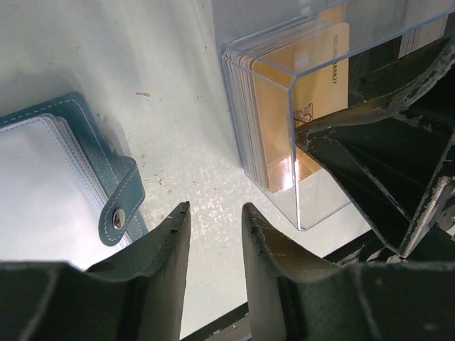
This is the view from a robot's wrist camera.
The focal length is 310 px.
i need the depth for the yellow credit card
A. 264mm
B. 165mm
B.
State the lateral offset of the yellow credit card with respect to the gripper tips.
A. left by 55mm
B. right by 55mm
B.
